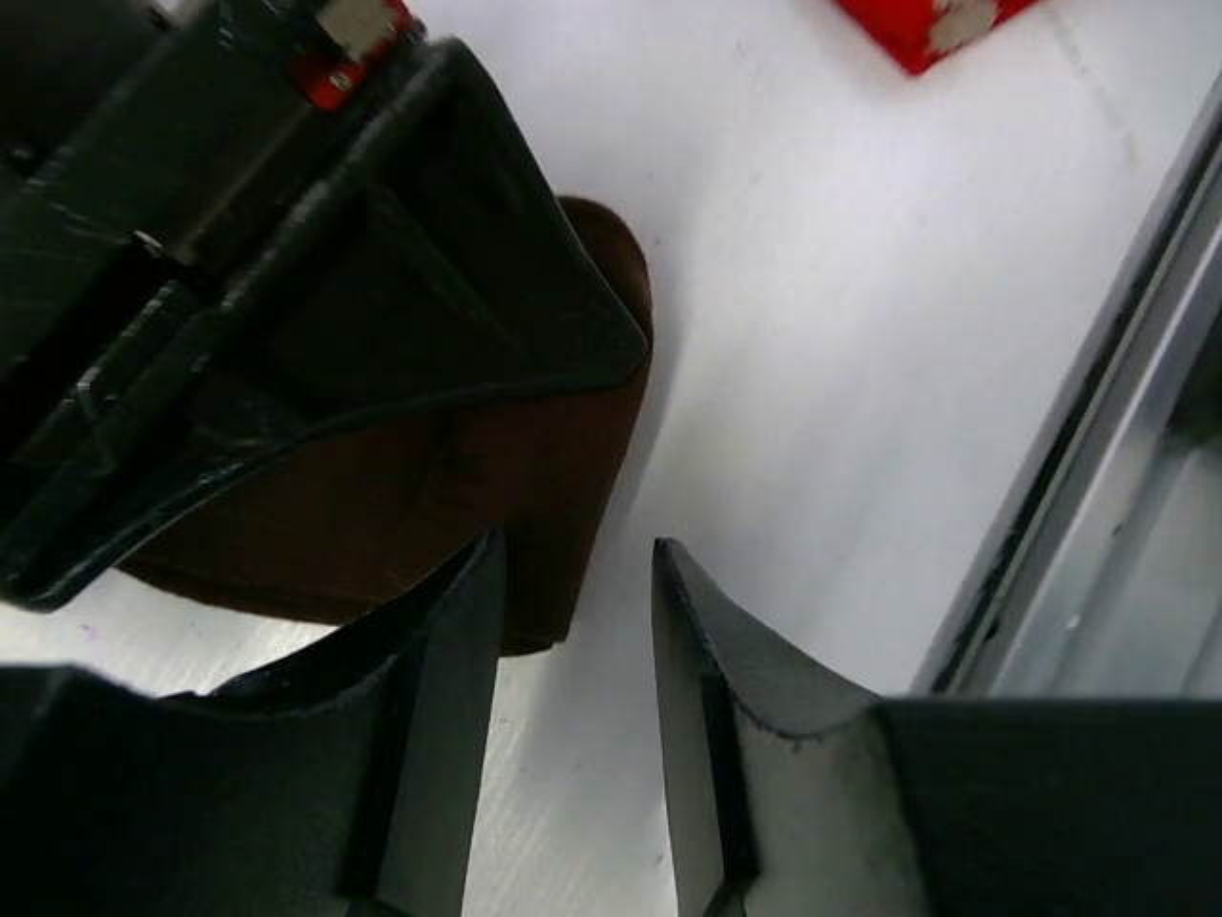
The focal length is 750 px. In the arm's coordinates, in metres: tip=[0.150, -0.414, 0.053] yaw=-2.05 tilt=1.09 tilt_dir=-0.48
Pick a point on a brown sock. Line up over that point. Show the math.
Brown sock: pixel (337, 530)
Where the gripper would land: (583, 563)
Error right in the image ≈ -0.060 m
Error up in the image ≈ 0.007 m
Image right, in the arm's axes = (cos(yaw), sin(yaw)) = (cos(-2.05), sin(-2.05)) = (-0.461, -0.887)
Image up, in the arm's axes = (-sin(yaw), cos(yaw)) = (0.887, -0.461)
Move = error right × image right + error up × image up = -0.060 × (-0.461, -0.887) + 0.007 × (0.887, -0.461) = (0.034, 0.050) m
Target = tip + move = (0.150, -0.414) + (0.034, 0.050) = (0.184, -0.364) m
Length of the move = √(0.034² + 0.050²) = 0.060 m
Lined up before the move (within 0.02 m)? 0.060 ≥ 0.02, so no
